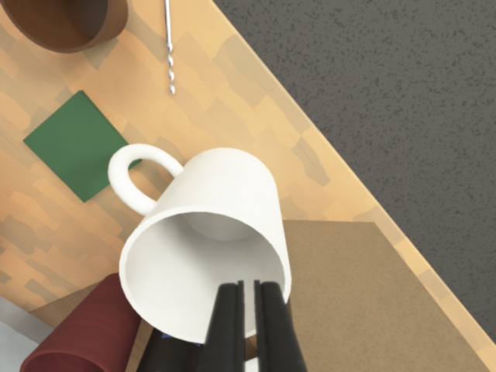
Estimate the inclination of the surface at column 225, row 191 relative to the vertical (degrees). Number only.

0

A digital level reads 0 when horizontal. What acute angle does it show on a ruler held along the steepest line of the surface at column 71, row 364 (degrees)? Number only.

83

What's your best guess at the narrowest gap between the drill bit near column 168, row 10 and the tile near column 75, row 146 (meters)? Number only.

0.054

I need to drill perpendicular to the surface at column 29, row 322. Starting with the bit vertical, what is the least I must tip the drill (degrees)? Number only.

90

